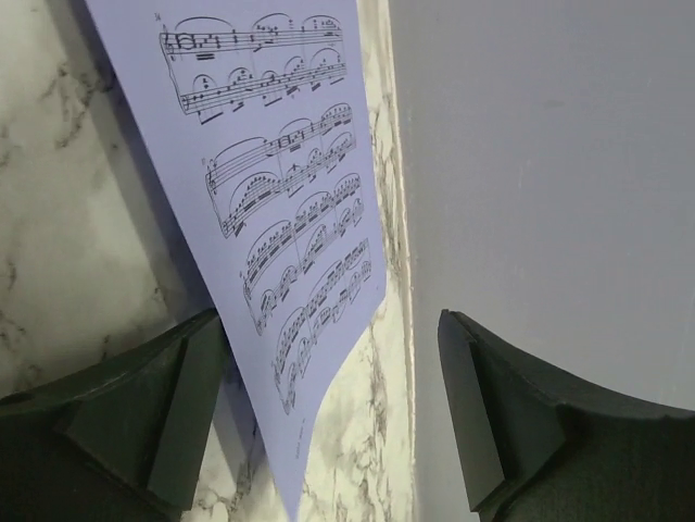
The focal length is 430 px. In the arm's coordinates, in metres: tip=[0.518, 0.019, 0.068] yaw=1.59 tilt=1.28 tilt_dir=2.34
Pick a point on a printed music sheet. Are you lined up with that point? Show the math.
Printed music sheet: pixel (244, 89)
Spot straight below the gripper: (215, 306)
Error right in the image: about 0.026 m
Error up in the image: about 0.087 m
Image right, in the arm's axes = (cos(yaw), sin(yaw)) = (cos(1.59), sin(1.59)) = (-0.019, 1.000)
Image up, in the arm's axes = (-sin(yaw), cos(yaw)) = (-1.000, -0.019)
Move = error right * image right + error up * image up = 0.026 * (-0.019, 1.000) + 0.087 * (-1.000, -0.019) = (-0.087, 0.024) m
New position = tip + move = (0.518, 0.019) + (-0.087, 0.024) = (0.431, 0.043) m
Length of the move = sqrt((-0.087)^2 + 0.024^2) = 0.090 m
Lined up (within 0.02 m)? 0.090 >= 0.02, so no
